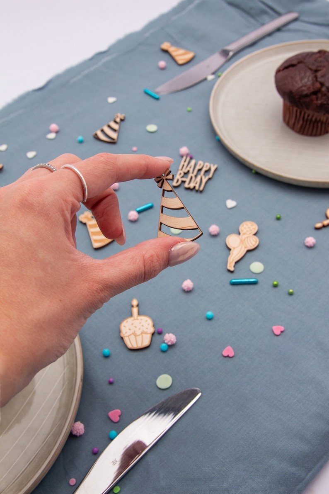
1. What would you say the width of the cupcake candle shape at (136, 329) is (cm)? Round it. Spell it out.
two centimetres
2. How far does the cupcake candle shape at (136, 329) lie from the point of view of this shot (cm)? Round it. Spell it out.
forty centimetres
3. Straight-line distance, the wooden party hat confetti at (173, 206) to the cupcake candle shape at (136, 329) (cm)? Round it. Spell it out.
nine centimetres
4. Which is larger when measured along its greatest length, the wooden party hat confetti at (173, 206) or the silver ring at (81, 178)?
the wooden party hat confetti
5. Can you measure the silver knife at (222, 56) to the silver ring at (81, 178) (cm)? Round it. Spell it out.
twenty-nine centimetres
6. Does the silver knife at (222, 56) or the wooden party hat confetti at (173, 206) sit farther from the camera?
the silver knife
